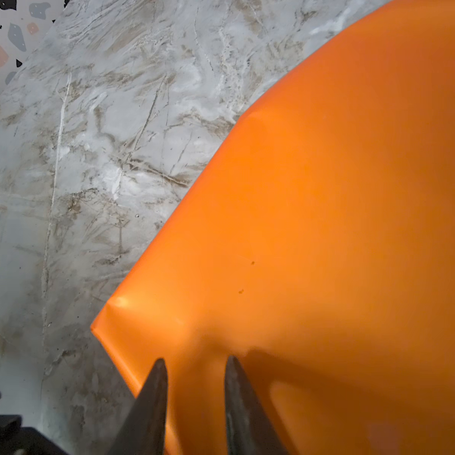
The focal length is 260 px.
Relative to where the gripper currently aims, the orange sheet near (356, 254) lies 53 millimeters to the right and 42 millimeters up.
Projected onto the approach axis, the distance from the fingertips to the orange sheet comes to 10 millimeters.
